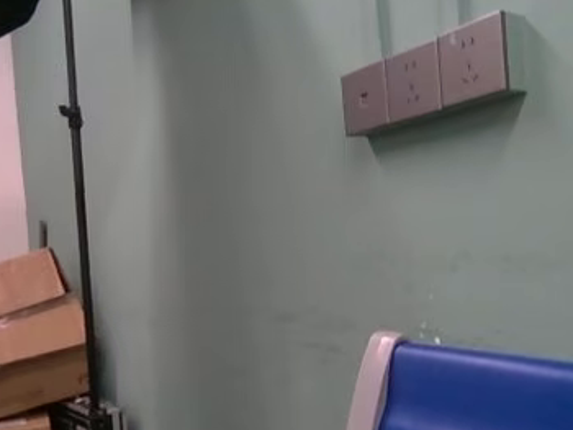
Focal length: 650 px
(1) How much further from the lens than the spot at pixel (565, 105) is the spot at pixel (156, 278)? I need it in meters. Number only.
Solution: 0.87
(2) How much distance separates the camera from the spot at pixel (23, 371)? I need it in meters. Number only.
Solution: 1.77
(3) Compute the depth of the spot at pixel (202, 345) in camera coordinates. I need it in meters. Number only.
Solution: 1.42
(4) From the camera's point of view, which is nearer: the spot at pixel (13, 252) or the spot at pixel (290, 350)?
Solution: spot at pixel (290, 350)
